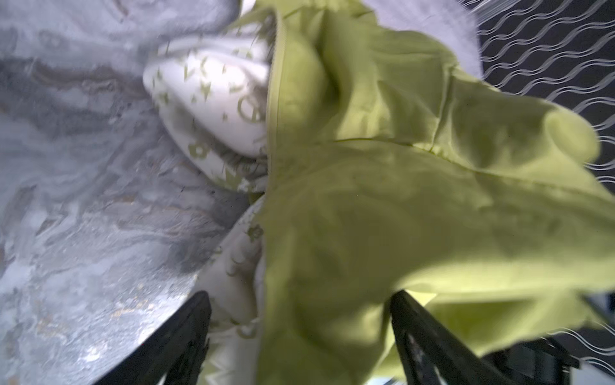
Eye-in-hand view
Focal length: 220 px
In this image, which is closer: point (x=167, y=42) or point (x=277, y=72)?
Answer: point (x=277, y=72)
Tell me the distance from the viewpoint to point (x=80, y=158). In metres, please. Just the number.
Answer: 0.180
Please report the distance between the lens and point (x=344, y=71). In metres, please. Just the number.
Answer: 0.175
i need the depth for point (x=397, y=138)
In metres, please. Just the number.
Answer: 0.154
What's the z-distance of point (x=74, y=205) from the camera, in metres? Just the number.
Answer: 0.176
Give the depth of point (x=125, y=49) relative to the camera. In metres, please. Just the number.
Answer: 0.203
